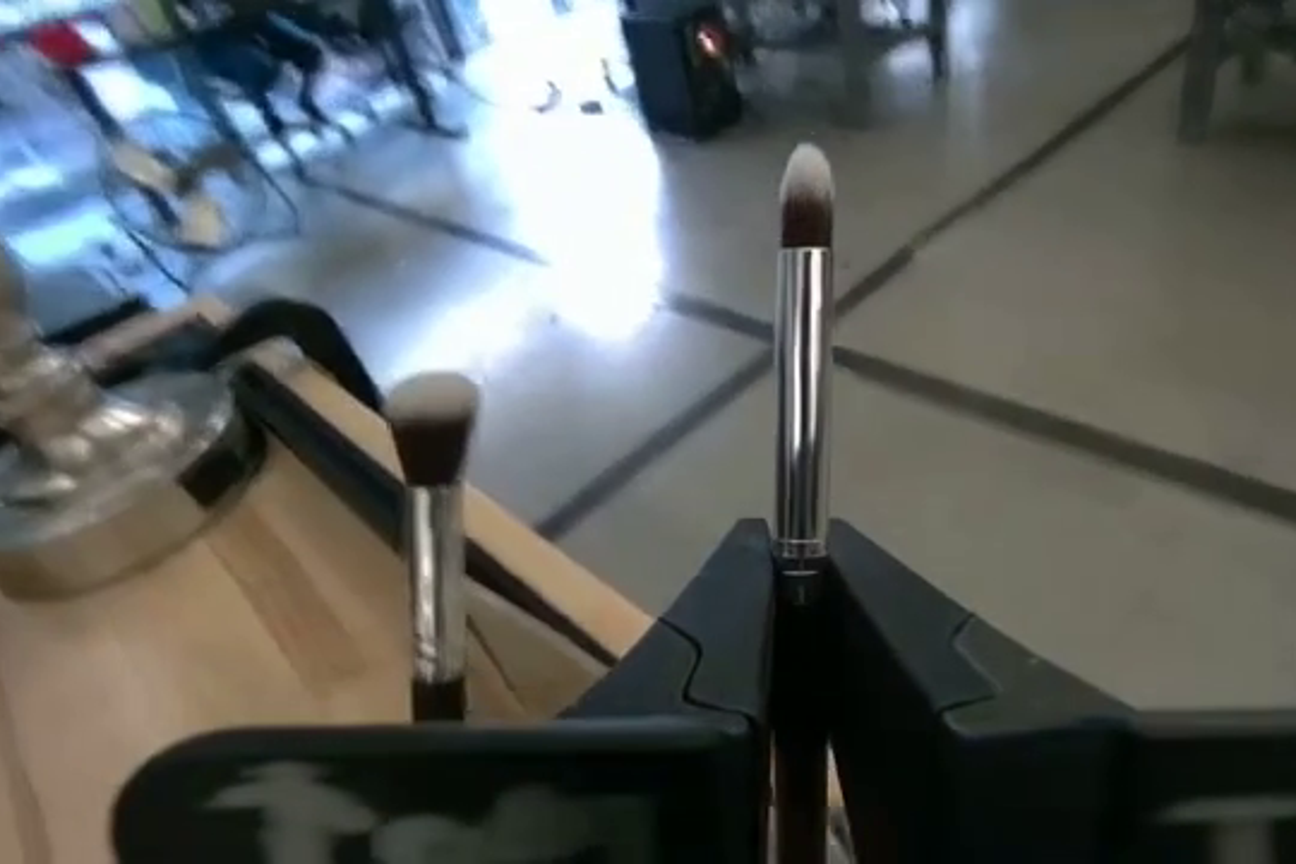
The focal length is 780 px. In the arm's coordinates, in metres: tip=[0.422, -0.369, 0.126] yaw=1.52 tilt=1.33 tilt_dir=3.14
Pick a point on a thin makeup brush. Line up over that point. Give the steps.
Thin makeup brush: at (802, 385)
Spot straight below the gripper: (805, 558)
Gap right in the picture ≈ 0.004 m
Gap up in the picture ≈ 0.003 m
Picture right, in the arm's axes = (cos(yaw), sin(yaw)) = (cos(1.52), sin(1.52)) = (0.051, 0.999)
Picture up, in the arm's axes = (-sin(yaw), cos(yaw)) = (-0.999, 0.051)
Move = gap right × picture right + gap up × picture up = 0.004 × (0.051, 0.999) + 0.003 × (-0.999, 0.051) = (-0.003, 0.004) m
New position = tip + move = (0.422, -0.369) + (-0.003, 0.004) = (0.419, -0.365) m
Length of the move = √((-0.003)² + 0.004²) = 0.005 m
Lined up before moving (within 0.02 m)? 0.005 < 0.02, so yes
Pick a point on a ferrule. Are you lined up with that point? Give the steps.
Ferrule: at (802, 433)
Spot straight below the gripper: (805, 558)
Gap right in the picture ≈ 0.003 m
Gap up in the picture ≈ 0.000 m
Picture right, in the arm's axes = (cos(yaw), sin(yaw)) = (cos(1.52), sin(1.52)) = (0.051, 0.999)
Picture up, in the arm's axes = (-sin(yaw), cos(yaw)) = (-0.999, 0.051)
Move = gap right × picture right + gap up × picture up = 0.003 × (0.051, 0.999) + 0.000 × (-0.999, 0.051) = (0.000, 0.003) m
New position = tip + move = (0.422, -0.369) + (0.000, 0.003) = (0.422, -0.366) m
Length of the move = √(0.000² + 0.003²) = 0.003 m
Lined up (within 0.02 m)? 0.003 < 0.02, so yes
